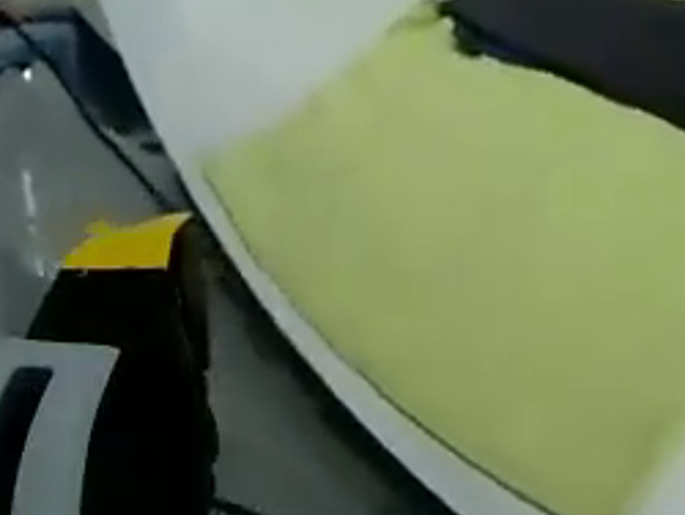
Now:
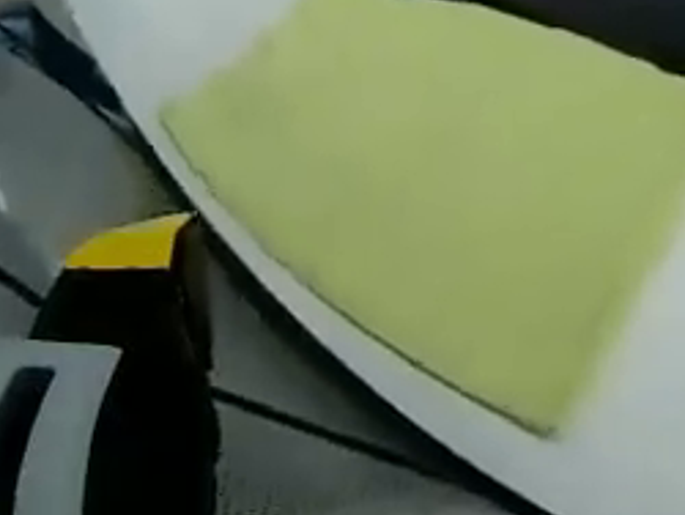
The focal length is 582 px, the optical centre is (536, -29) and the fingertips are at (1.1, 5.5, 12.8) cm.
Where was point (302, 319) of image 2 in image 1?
[353, 408]
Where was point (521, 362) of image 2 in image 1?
[575, 464]
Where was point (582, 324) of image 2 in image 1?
[644, 431]
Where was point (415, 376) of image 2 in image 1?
[465, 473]
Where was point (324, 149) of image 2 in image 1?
[379, 226]
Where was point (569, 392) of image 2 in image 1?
[626, 499]
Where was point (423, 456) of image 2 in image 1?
out of view
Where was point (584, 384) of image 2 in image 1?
[643, 492]
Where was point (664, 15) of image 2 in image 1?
out of view
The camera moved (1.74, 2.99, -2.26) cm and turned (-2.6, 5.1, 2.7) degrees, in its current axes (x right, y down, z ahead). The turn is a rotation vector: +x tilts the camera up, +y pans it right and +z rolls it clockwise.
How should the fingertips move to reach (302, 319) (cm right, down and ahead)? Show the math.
Same point in image 1: (353, 408)
Lens distortion: too large to triangulate
Estimated depth ≈ 23.9 cm
Right of the camera ≈ -11.8 cm
Down from the camera ≈ 17.6 cm
Offset = (right, down, depth) - fingertips = (-11.8, 17.6, 23.9) - (1.1, 5.5, 12.8) = (-12.9, 12.1, 11.1) cm
Between the fingers? no
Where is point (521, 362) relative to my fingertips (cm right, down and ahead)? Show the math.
Same point in image 1: (575, 464)
Lens distortion: too large to triangulate
Estimated depth ≈ 21.1 cm
Right of the camera ≈ -0.6 cm
Down from the camera ≈ 17.0 cm
Offset = (right, down, depth) - fingertips = (-0.6, 17.0, 21.1) - (1.1, 5.5, 12.8) = (-1.7, 11.5, 8.3) cm
Between the fingers? no
